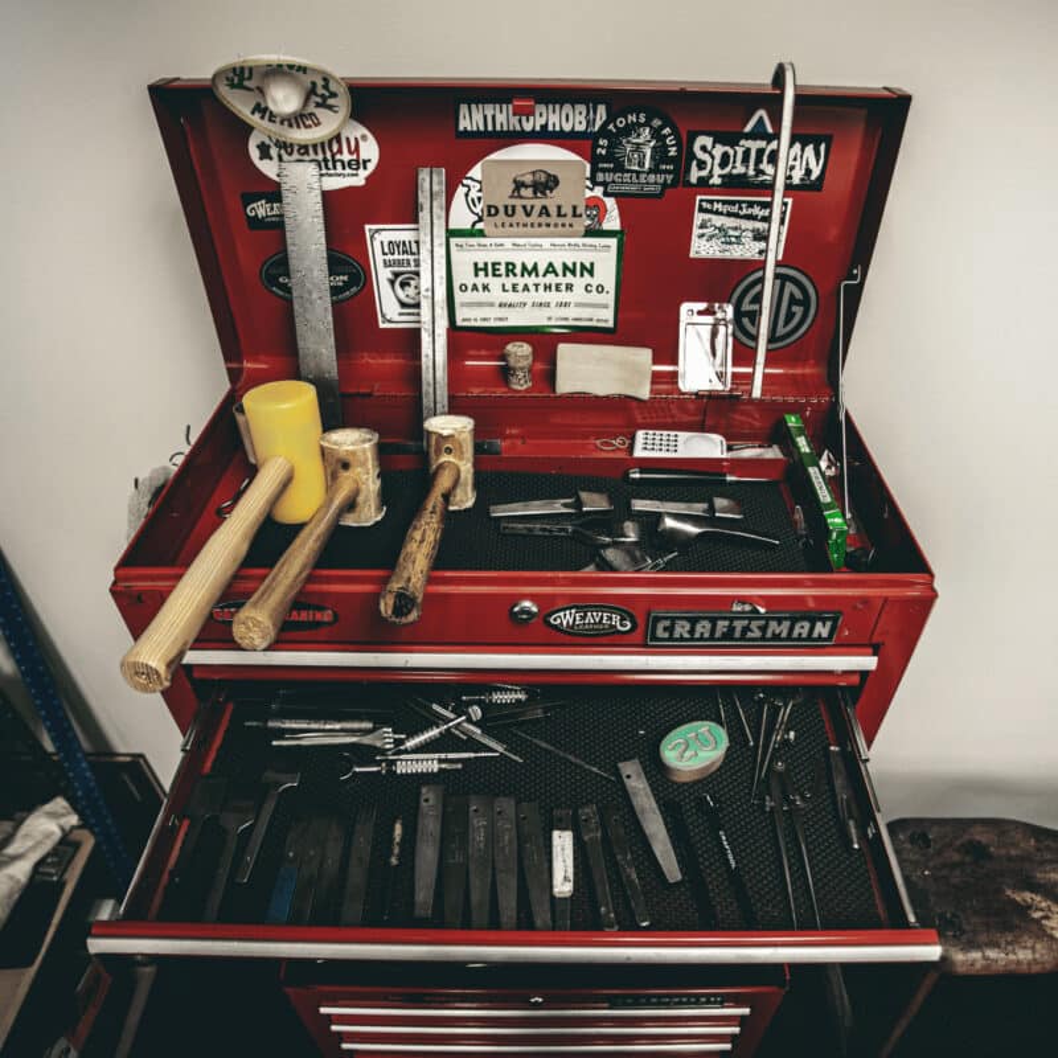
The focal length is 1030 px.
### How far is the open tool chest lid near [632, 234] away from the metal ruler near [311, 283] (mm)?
313 mm.

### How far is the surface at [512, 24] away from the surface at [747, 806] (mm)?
741 mm.

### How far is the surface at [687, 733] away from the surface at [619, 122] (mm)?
555 mm.

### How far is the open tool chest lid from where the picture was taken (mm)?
991 mm.

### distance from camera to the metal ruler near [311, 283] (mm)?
988 mm.

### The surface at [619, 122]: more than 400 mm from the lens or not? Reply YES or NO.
YES.

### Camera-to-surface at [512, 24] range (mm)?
954 mm.

